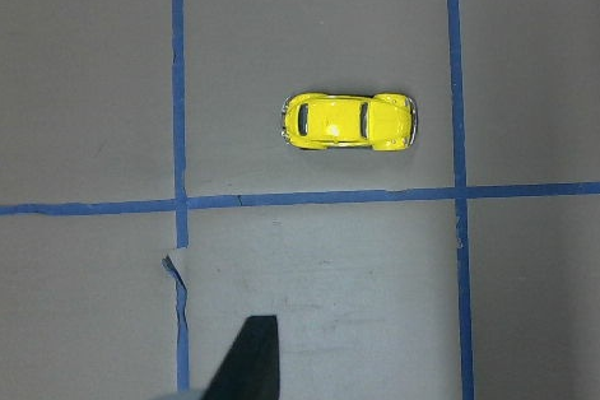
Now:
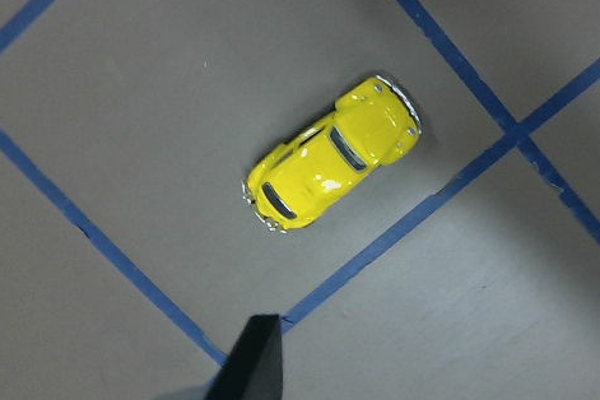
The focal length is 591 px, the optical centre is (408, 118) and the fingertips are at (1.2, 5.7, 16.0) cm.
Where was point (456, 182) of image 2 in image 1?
[405, 194]
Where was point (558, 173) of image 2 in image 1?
[467, 234]
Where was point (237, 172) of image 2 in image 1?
[288, 92]
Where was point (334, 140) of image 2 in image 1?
[361, 109]
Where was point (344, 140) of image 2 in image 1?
[366, 113]
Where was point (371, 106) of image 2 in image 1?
[394, 109]
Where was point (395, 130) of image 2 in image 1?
[397, 130]
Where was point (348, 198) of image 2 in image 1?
[338, 153]
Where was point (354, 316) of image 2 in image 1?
[280, 228]
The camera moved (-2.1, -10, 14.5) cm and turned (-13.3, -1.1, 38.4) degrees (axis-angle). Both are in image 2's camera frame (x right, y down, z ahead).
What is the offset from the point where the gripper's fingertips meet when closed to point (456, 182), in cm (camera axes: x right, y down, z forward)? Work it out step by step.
Same point in image 1: (405, 194)
Lens distortion: small
Corrected for the turn = (405, 194) rotated by (13.3, 1.1, -38.4) degrees = (419, 48)
Parallax in y = 48 - 182 = -134 px
Pixels from centre = 48 - 118 = -70 px
Depth = (focal length × move down - pixels from centre × move ahead) / parallax = (591 × (-10) - (-70) × 14.5) / (-134) = (-5910 - (-1015)) / (-134) = -4895 / (-134) = 36.5 cm
Right of the camera = (x - centre x) × depth / focal length = (456 - 408) × 36.5 / 591 = 3.0 cm
Down from the camera = (y - centre y) × depth / focal length = (182 - 118) × 36.5 / 591 = 4.0 cm
From the fingertips = (right, down, depth) - fingertips = (3.0, 4.0, 36.5) - (1.2, 5.7, 16.0) = (1.8, -1.7, 20.5) cm
Would closing now pinch that exact spot? no
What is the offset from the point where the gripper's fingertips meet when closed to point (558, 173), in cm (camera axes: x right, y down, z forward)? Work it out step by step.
Same point in image 1: (467, 234)
Lens distortion: small
Corrected for the turn = (467, 234) rotated by (13.3, 1.1, -38.4) degrees = (492, 41)
Parallax in y = 41 - 173 = -132 px
Pixels from centre = 41 - 118 = -77 px
Depth = (focal length × move down - pixels from centre × move ahead) / parallax = (591 × (-10) - (-77) × 14.5) / (-132) = (-5910 - (-1116.5)) / (-132) = -4793.5 / (-132) = 36.3 cm
Right of the camera = (x - centre x) × depth / focal length = (558 - 408) × 36.3 / 591 = 9.2 cm
Down from the camera = (y - centre y) × depth / focal length = (173 - 118) × 36.3 / 591 = 3.4 cm
From the fingertips = (right, down, depth) - fingertips = (9.2, 3.4, 36.3) - (1.2, 5.7, 16.0) = (8.0, -2.3, 20.3) cm
Would closing now pinch that exact spot? no
